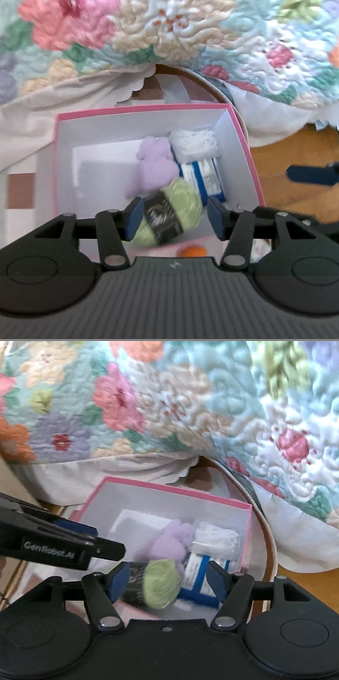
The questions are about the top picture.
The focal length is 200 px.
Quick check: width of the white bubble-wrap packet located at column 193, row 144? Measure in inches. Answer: 2.2 inches
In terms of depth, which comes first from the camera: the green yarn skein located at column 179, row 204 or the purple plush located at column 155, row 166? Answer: the green yarn skein
